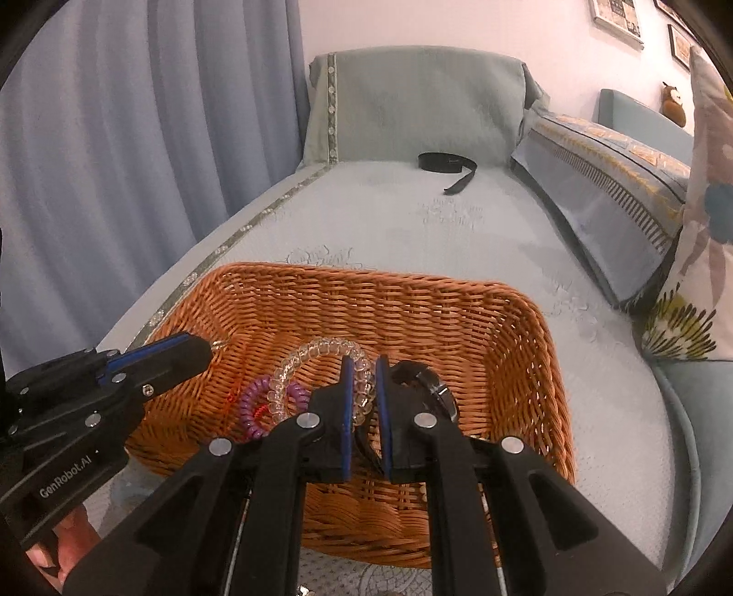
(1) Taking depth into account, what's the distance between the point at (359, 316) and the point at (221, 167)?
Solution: About 66.6 cm, straight-line.
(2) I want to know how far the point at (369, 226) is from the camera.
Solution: About 44.7 cm from the camera.
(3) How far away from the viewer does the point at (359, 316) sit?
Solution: Looks like 23.4 cm.
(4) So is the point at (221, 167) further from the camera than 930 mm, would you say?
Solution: No
